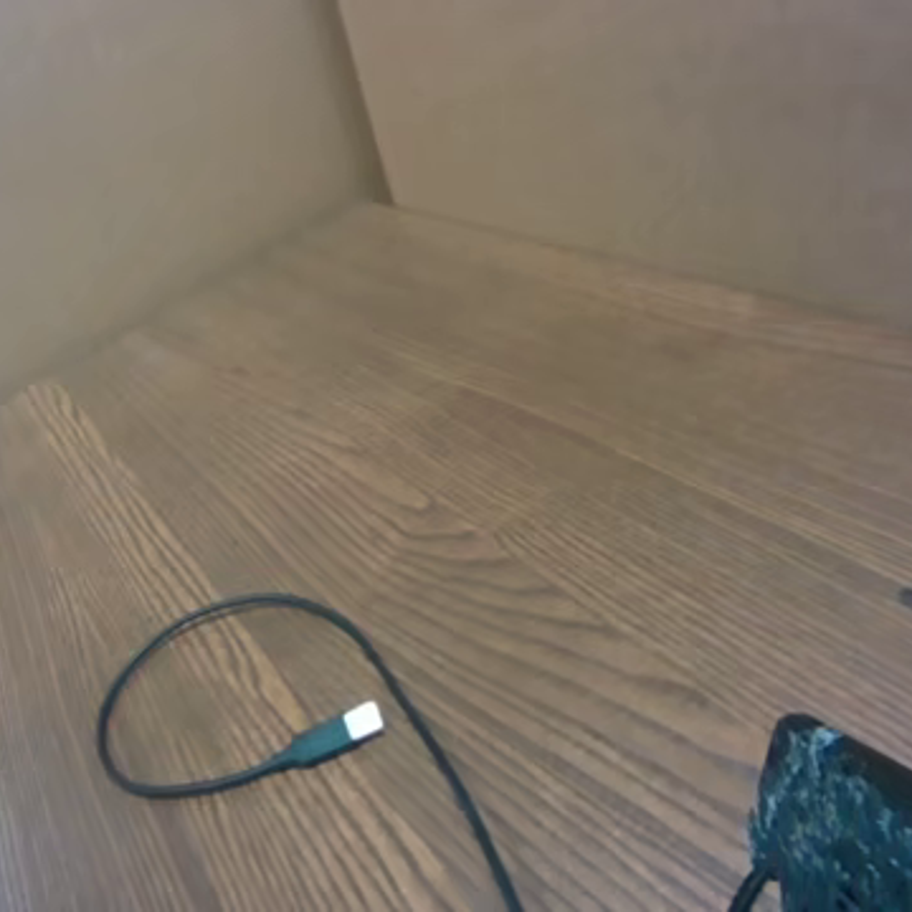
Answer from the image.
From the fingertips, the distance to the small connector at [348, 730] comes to 269 millimetres.
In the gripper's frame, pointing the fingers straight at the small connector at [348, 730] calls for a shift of 9 millimetres to the left and 183 millimetres down.
